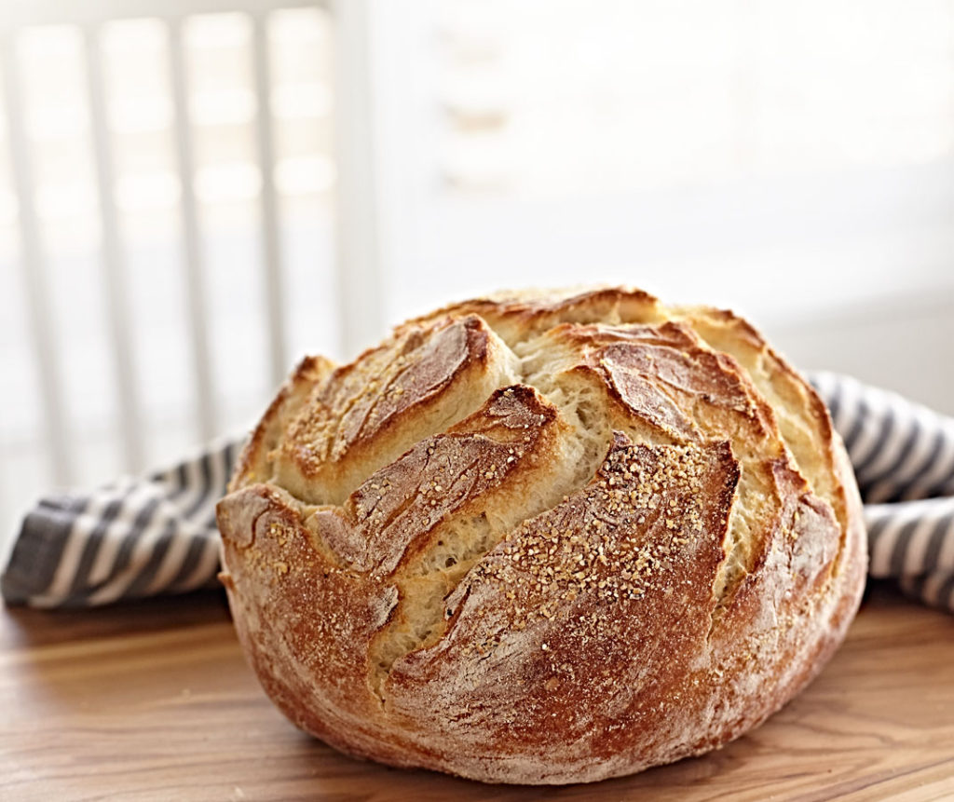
Which one is less deep in the scene, the point at 856,647 or the round sourdough loaf at 542,536?
the round sourdough loaf at 542,536

In three-dimensional space, how far apart are the point at 264,626 and the round sourdough loaf at 542,536?
0.113 m

Quick check: how far is the point at 596,489 from the point at 856,647?
0.190 m

What distance is the point at 596,489 from the camera at?
0.642 m

In this photo, does the point at 264,626 lie less than 1.5 m from the point the shot was taken from?
yes

